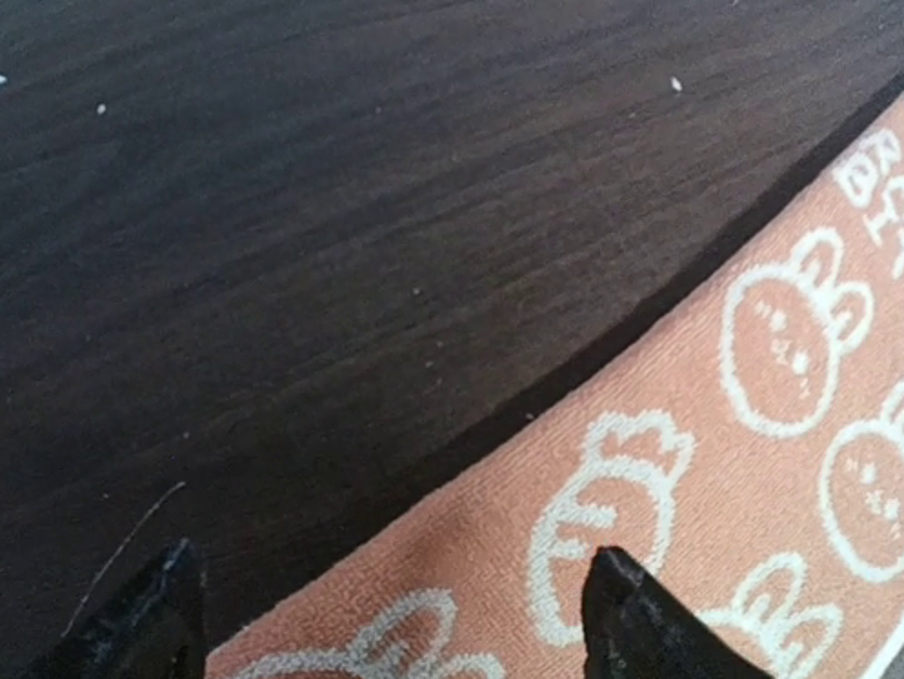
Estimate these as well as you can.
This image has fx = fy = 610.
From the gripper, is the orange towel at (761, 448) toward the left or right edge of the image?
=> right
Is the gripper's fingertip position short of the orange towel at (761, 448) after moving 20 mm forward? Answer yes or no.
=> yes
